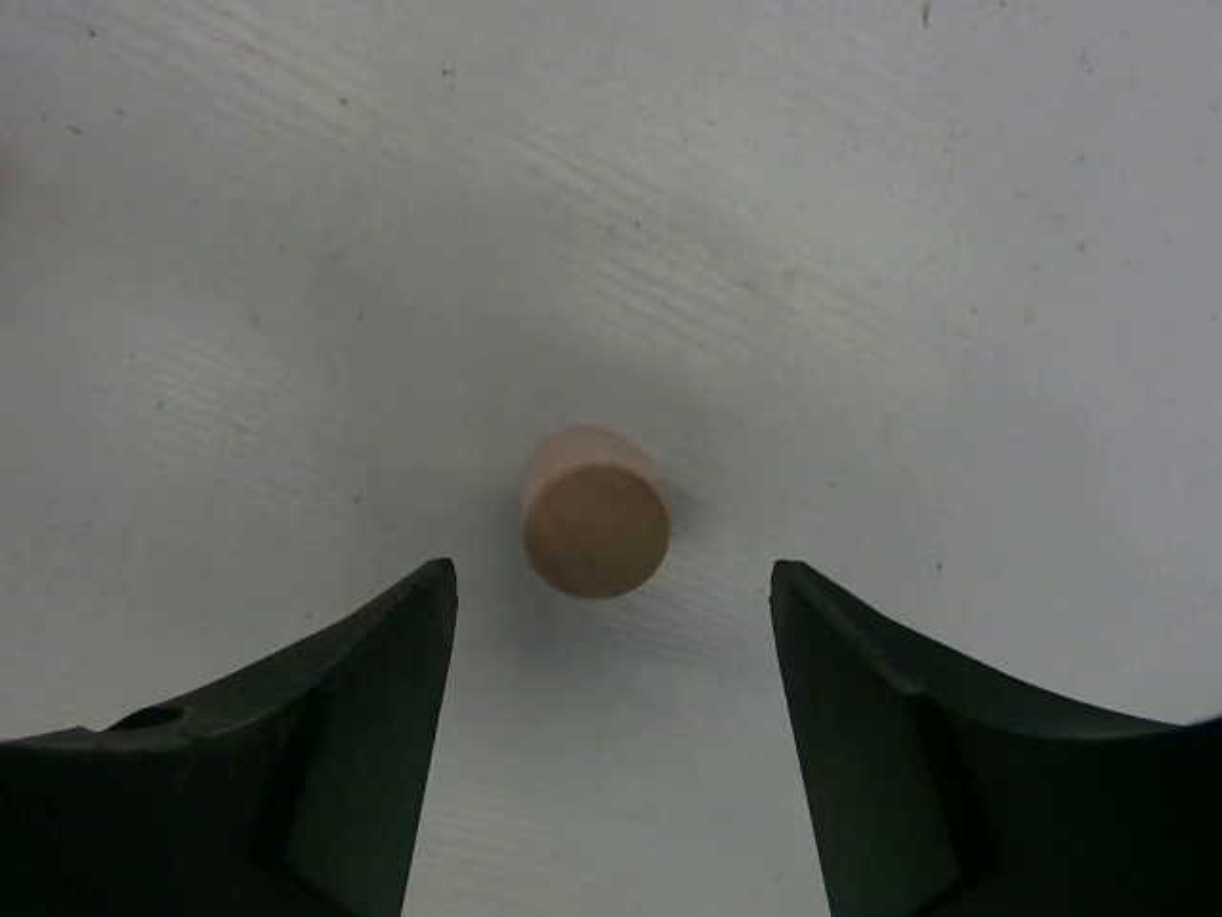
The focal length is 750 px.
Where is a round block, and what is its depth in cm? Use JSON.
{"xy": [596, 512], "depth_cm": 14.2}
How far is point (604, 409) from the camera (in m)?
0.167
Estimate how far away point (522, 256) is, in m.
0.155
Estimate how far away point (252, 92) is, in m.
0.136
